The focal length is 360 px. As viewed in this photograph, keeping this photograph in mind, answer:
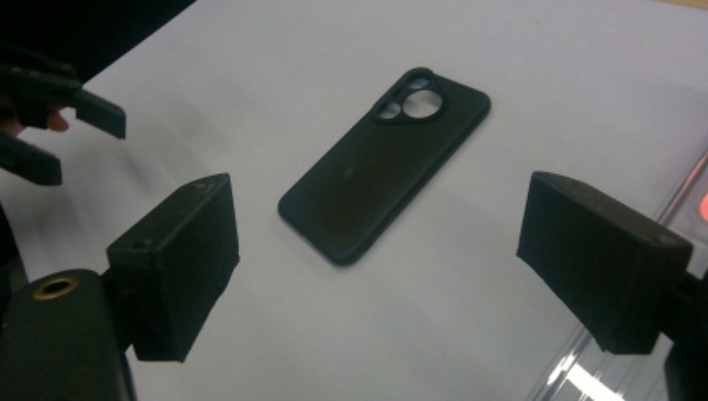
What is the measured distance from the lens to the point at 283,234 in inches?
10.21

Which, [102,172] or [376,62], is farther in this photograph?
[102,172]

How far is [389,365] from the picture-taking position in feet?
0.639

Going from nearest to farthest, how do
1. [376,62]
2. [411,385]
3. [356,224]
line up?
[411,385] < [356,224] < [376,62]

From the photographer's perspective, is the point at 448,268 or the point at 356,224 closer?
the point at 448,268

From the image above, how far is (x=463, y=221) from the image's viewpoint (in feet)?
0.743

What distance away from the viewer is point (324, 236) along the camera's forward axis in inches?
9.36

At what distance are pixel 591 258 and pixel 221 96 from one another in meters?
0.371

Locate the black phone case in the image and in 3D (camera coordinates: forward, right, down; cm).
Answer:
(384, 164), at (25.4, 2.2, -2.5)

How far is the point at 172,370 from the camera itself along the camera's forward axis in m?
0.229

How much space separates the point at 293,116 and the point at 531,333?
24.7 centimetres

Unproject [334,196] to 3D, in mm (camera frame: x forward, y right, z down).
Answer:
(252, -13, -3)

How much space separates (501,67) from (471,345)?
21.1 cm

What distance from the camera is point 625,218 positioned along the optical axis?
72 millimetres

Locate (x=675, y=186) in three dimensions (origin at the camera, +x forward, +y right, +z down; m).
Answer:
(0.201, 0.180, -0.008)

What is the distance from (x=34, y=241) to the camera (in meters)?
0.334

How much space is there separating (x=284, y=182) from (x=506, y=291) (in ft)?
0.573

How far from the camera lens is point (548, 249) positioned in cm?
8.9
